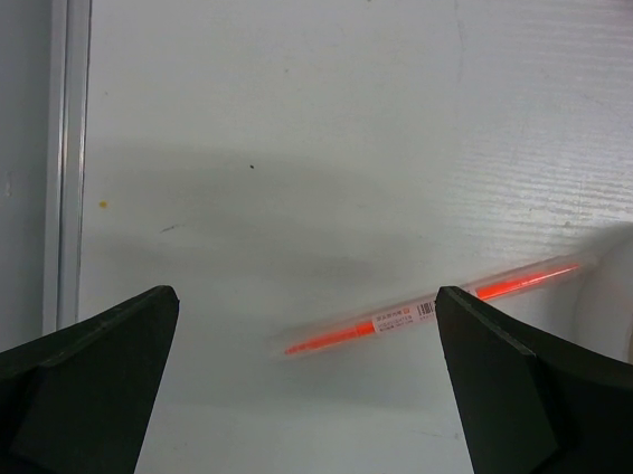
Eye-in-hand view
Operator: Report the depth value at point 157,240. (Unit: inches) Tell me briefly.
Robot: 8.8 in.
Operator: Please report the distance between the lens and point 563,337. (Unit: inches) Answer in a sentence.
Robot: It's about 7.5 in away.
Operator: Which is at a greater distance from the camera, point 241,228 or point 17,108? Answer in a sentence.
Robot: Point 17,108 is farther.
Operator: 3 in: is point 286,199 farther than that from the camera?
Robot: Yep
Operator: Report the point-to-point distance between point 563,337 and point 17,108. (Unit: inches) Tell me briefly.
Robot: Roughly 12.2 in in a straight line.
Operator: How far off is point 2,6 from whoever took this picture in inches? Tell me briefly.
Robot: Somewhere near 9.7 in.
